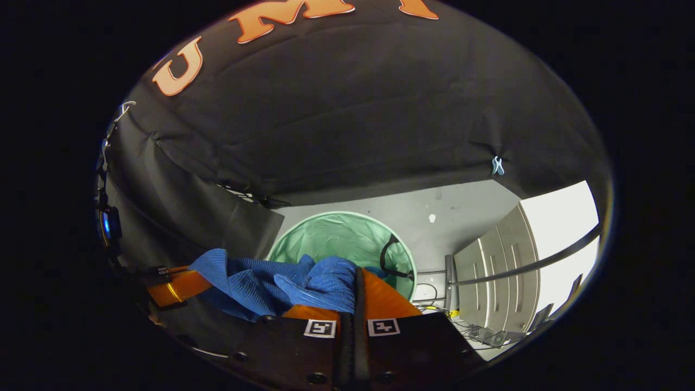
Q: How far does the green laundry hamper at (304, 239) lie from the point of view of this shot (mm)? Just the number.
A: 515
Q: i need the depth for the point at (410, 314)
[mm] Just the number.
A: 76
Q: Distance from camera to the point at (435, 163) minus distance to the point at (292, 252): what is it (mm)? Just the number.
A: 296
Q: From this vantage point, how far off is the grey floor at (461, 217) (mm)? Just the number.
A: 816
Q: Give me the depth of the point at (216, 125). [mm] Just the number.
A: 479
Q: How far away does the point at (326, 193) sit from the point where this was shot (mm)? Just the number.
A: 979
